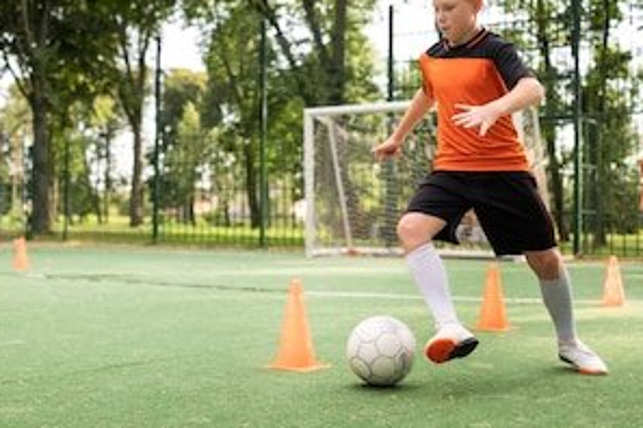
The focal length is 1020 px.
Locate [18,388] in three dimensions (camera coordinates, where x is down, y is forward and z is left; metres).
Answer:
(0.81, 4.63, 1.40)

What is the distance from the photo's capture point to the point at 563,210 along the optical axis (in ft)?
75.2

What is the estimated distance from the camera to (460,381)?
16.5 feet

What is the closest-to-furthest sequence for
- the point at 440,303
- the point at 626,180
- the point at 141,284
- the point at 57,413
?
the point at 57,413
the point at 440,303
the point at 141,284
the point at 626,180

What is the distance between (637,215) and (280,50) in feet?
38.5

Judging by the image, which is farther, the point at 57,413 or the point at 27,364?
the point at 27,364

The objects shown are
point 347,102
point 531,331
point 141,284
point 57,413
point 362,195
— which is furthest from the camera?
point 347,102

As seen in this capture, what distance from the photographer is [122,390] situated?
4.61 metres

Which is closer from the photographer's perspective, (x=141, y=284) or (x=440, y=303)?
(x=440, y=303)

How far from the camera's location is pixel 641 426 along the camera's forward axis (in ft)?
13.0

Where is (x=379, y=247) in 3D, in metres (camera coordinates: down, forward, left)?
(0.60, 18.60, -1.03)

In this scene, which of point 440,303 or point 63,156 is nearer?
point 440,303

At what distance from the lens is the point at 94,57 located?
2941 centimetres

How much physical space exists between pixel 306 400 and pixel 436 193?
1.28 metres

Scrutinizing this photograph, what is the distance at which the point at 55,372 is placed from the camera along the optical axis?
5068 mm

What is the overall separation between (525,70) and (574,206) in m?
15.1

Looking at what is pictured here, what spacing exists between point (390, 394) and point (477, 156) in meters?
1.24

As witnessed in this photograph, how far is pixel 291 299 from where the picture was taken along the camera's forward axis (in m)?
5.43

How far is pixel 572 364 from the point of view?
5297mm

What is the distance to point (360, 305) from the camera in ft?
29.3

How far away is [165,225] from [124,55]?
1409 cm

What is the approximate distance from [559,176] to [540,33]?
317 cm

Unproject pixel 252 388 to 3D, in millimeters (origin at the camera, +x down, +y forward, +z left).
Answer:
(802, 4723, 323)
